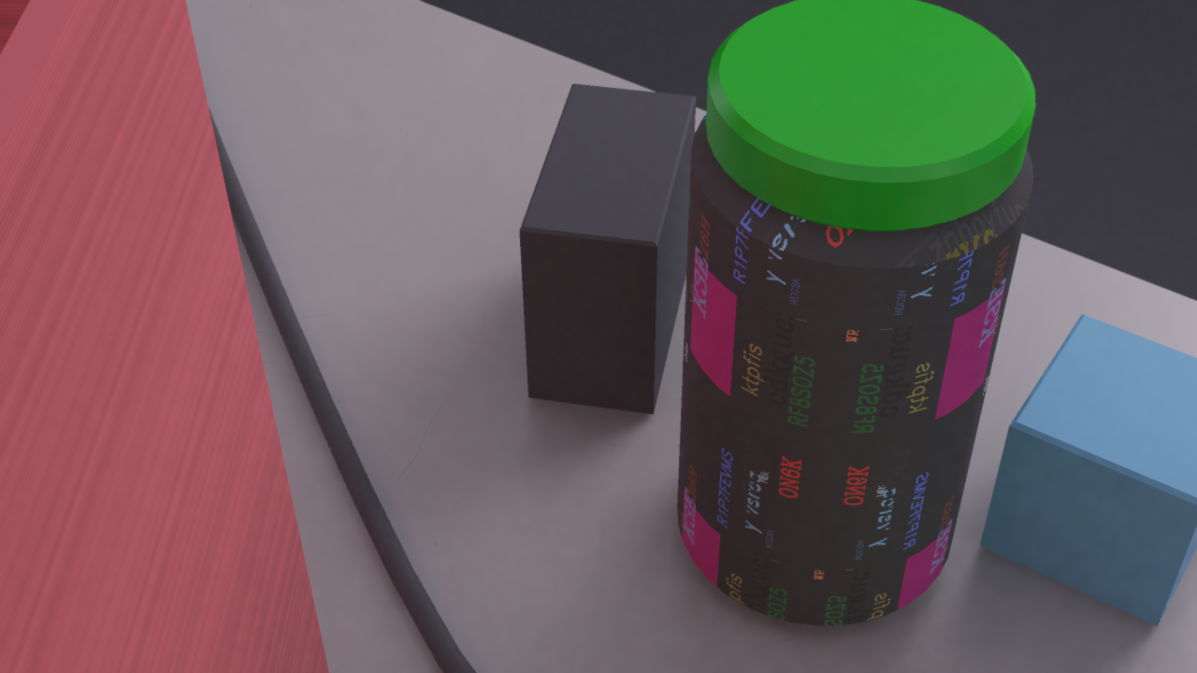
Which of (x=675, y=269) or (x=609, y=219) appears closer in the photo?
(x=609, y=219)

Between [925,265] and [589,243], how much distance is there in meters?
0.115

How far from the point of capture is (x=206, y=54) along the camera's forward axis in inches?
22.05

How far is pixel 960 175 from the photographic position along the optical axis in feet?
0.947

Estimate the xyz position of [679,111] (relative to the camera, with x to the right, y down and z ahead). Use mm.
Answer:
(22, -61, 429)

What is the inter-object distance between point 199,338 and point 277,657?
7.5 cm

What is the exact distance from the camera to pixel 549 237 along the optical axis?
0.394m

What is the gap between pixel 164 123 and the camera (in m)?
0.204

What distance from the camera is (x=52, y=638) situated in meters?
0.169

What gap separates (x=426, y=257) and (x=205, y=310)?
0.255 metres

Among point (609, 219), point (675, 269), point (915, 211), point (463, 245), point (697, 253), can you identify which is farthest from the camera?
point (463, 245)

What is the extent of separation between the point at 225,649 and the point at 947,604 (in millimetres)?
203

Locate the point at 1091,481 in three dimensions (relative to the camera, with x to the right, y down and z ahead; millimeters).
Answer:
(112, 33, 362)

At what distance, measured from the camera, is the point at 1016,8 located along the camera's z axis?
1712 mm

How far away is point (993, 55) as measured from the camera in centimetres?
31.2

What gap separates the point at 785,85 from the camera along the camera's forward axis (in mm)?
305

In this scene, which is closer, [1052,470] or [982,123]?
[982,123]
